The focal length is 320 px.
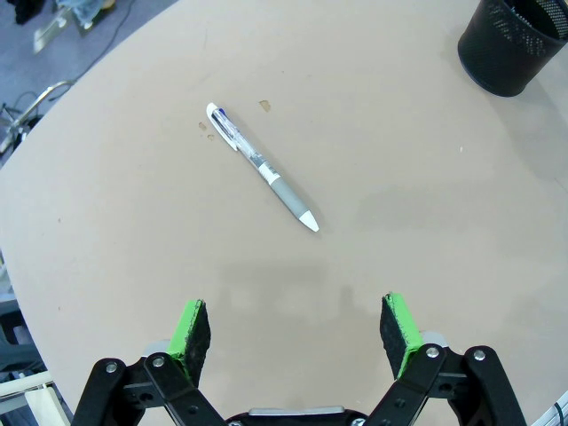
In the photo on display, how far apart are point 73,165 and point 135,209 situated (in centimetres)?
10.3

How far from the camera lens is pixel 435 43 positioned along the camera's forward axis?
248 mm

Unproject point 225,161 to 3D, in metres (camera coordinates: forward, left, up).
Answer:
(0.260, 0.048, 0.047)

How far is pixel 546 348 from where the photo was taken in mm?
198

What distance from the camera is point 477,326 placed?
0.213m

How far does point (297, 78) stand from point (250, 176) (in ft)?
0.313

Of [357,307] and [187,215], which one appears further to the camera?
[187,215]

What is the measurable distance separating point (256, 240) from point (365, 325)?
0.106 meters

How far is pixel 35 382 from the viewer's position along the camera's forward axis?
70.5cm

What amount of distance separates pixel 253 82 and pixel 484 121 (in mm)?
206

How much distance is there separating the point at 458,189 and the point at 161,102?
27.3 centimetres

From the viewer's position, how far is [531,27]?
142mm

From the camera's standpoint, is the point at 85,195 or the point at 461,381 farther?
the point at 85,195

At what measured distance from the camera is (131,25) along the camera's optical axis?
1.290 metres

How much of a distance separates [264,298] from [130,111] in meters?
0.220

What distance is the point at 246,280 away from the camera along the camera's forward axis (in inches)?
9.62

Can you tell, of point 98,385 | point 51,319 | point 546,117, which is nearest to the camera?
point 98,385

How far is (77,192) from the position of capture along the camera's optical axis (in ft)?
0.919

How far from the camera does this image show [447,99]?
0.785 feet

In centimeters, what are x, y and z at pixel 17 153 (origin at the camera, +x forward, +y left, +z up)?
(30.6, 34.3, 8.3)

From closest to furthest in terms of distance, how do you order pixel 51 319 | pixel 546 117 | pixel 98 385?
pixel 98 385
pixel 546 117
pixel 51 319

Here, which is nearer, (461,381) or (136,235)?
(461,381)

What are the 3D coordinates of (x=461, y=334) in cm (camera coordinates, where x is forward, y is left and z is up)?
(21.4, -13.9, -9.1)
